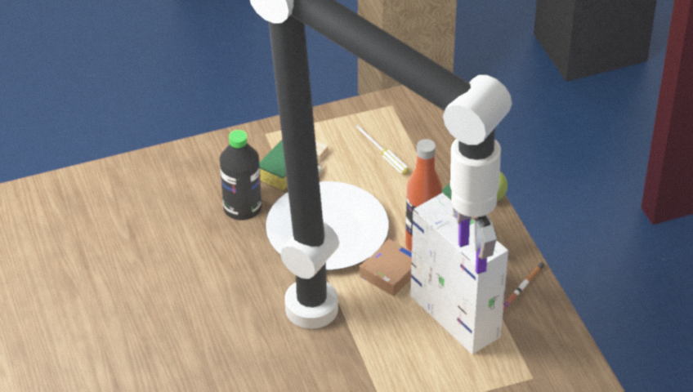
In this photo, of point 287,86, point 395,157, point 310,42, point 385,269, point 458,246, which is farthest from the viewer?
point 310,42

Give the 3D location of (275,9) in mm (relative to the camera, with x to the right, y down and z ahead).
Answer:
(-99, -262, 2477)

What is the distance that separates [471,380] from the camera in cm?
284.5

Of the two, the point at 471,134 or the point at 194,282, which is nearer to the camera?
the point at 471,134

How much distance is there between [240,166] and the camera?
9.899ft

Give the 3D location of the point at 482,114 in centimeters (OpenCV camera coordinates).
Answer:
(18.4, -11.0, 238.6)

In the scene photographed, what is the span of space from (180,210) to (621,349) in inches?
53.96

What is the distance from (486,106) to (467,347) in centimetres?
61.4

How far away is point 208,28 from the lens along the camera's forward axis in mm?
4901

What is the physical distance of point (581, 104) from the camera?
15.335 feet

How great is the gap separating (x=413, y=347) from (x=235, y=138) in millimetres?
469

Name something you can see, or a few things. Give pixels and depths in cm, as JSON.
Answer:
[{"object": "box", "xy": [388, 267], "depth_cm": 298.3}, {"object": "screwdriver", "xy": [389, 156], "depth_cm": 319.3}]

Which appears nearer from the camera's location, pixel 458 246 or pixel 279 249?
pixel 458 246

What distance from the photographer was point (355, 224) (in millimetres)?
3087

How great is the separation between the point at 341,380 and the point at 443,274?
23.7 cm

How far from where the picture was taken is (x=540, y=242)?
4316 millimetres

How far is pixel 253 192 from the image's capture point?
3067 mm

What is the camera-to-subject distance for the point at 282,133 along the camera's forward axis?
2.67 metres
